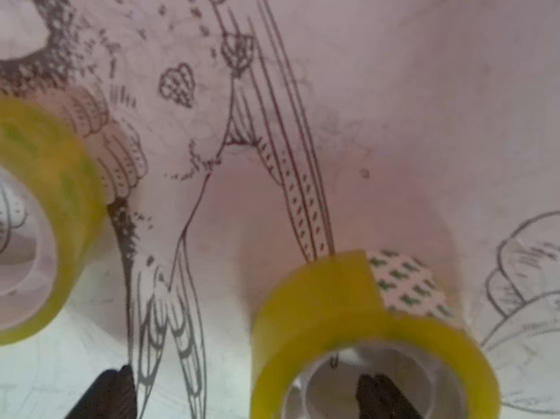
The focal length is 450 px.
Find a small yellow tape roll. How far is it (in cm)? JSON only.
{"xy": [358, 314], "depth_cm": 7.7}
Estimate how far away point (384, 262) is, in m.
0.091
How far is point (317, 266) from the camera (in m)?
0.094
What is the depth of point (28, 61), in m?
0.086
